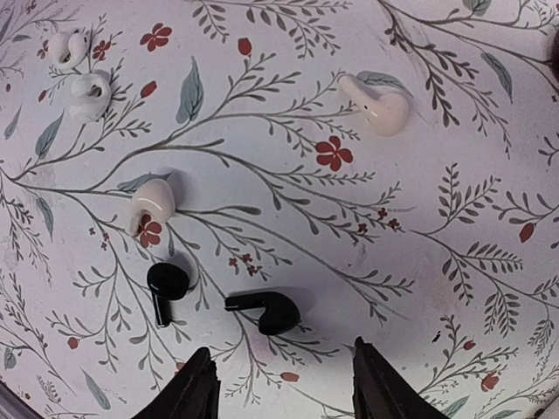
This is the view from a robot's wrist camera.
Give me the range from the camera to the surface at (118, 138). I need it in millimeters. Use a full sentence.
The range from the camera to the surface at (118, 138) is 126 millimeters.

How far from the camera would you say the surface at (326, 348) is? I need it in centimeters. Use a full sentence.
The distance between the lens and the surface at (326, 348) is 11.9 centimeters.

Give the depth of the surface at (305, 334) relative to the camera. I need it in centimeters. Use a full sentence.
The range from the camera to the surface at (305, 334) is 11.9 centimeters.

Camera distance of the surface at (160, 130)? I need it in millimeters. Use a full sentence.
The surface at (160, 130) sits 124 millimeters from the camera.

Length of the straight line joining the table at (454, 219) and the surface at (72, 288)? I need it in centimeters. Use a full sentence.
Taking depth into account, the table at (454, 219) and the surface at (72, 288) are 19.2 centimeters apart.

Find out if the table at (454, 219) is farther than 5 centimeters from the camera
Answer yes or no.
Yes

